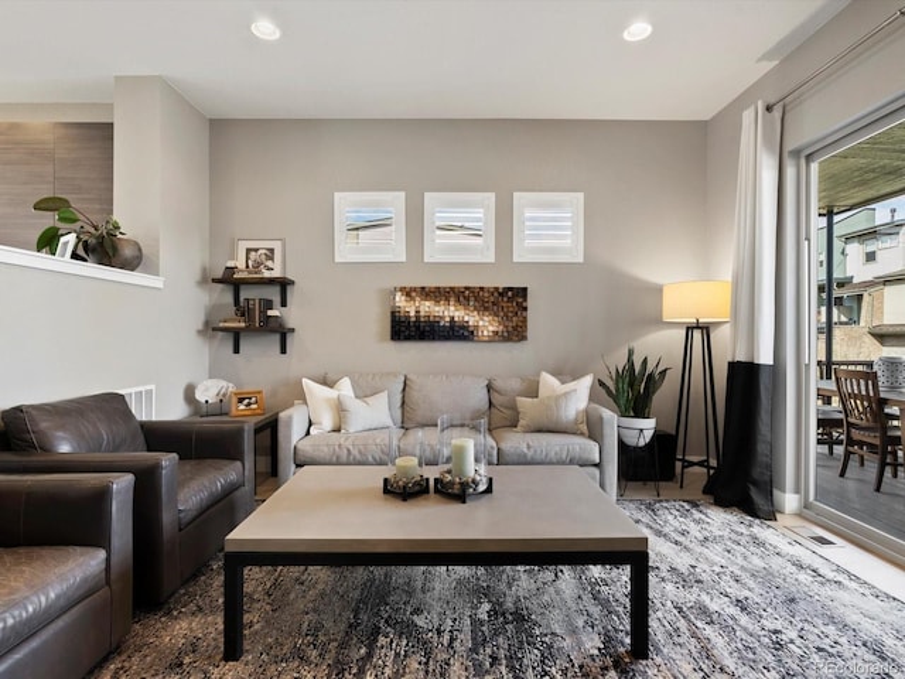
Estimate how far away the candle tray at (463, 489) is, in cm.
198.5
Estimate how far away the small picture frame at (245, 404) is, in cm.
352.3
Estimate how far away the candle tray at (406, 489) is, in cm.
199.7
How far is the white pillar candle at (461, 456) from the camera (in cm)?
199.9
